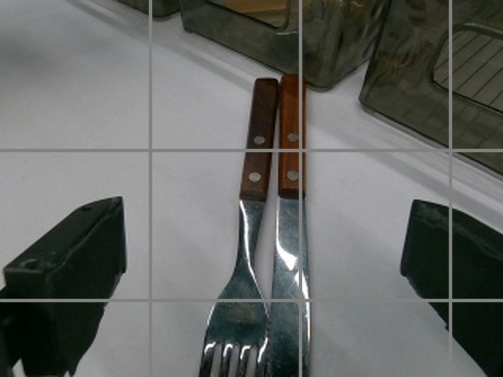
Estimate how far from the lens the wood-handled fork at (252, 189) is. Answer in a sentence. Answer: The camera is 16.4 cm from the wood-handled fork at (252, 189).
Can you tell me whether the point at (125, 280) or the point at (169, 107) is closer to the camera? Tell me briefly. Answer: Closer: the point at (125, 280)
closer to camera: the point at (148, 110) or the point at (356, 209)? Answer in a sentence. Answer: That would be the point at (356, 209).
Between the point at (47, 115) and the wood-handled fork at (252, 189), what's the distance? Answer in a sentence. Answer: The distance is about 15.3 cm.
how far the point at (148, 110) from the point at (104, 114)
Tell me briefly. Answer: Straight line: 2.9 cm.
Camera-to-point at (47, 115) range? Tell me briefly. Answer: About 21.7 cm.
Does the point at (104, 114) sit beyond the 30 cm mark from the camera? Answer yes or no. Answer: no
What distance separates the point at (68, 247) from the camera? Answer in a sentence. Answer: The point at (68, 247) sits about 6.5 cm away.
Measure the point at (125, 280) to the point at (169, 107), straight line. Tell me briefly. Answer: Somewhere around 12.0 cm.
